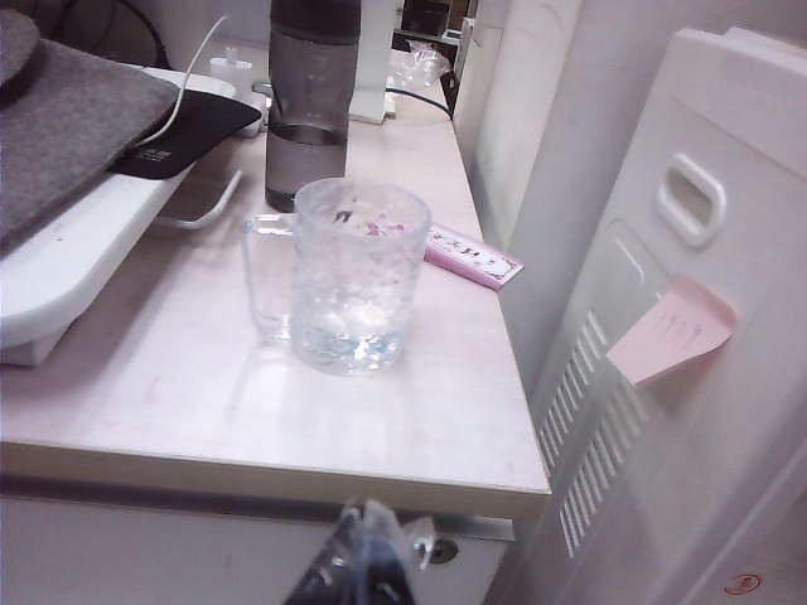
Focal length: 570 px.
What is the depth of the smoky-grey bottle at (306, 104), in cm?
46.8
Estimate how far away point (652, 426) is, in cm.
39.4
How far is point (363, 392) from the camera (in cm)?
33.9
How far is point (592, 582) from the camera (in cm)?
45.3
